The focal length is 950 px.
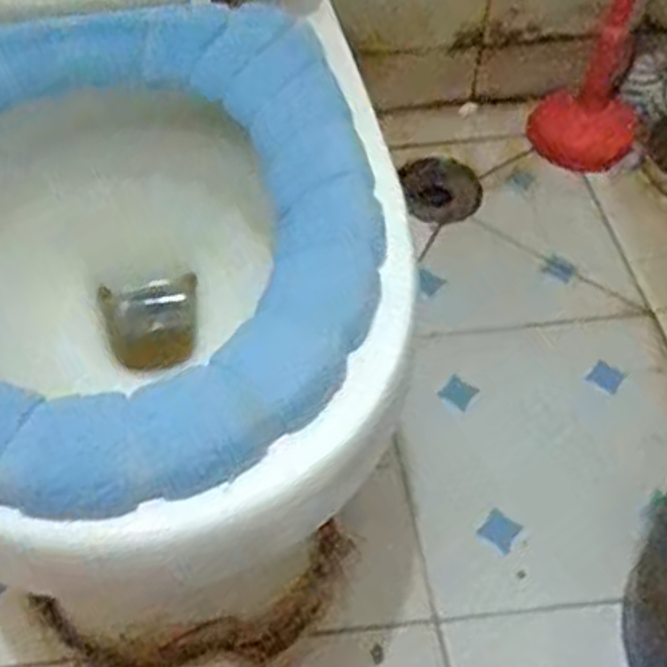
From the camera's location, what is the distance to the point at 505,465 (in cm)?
90.5

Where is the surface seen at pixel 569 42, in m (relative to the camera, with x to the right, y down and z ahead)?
(0.279, -0.345, 1.132)

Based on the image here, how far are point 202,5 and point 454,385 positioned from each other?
18.67 inches

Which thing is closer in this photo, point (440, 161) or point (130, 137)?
point (130, 137)

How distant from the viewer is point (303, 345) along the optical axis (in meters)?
0.495

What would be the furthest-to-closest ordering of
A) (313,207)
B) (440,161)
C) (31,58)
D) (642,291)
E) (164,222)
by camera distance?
(440,161) > (642,291) > (164,222) > (31,58) > (313,207)

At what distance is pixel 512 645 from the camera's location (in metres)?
0.805

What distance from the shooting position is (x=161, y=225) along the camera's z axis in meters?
0.768

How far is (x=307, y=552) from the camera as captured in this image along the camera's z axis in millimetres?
817

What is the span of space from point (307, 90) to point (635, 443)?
0.507 metres

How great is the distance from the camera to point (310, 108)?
60.9cm

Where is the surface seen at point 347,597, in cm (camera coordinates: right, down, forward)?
(1.0, 22.2, 82.1)

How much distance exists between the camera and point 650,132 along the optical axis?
114.8 centimetres

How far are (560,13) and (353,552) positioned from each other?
665 mm

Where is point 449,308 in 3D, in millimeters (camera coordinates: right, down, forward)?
(123, -27, 1029)

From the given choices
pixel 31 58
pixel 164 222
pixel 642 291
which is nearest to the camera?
pixel 31 58

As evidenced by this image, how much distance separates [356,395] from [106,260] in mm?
339

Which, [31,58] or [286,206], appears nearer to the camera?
[286,206]

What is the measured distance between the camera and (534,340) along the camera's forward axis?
1011mm

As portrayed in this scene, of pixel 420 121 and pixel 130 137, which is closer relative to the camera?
pixel 130 137

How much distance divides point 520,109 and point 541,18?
0.121m

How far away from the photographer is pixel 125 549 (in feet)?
1.511

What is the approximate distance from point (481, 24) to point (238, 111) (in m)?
0.579
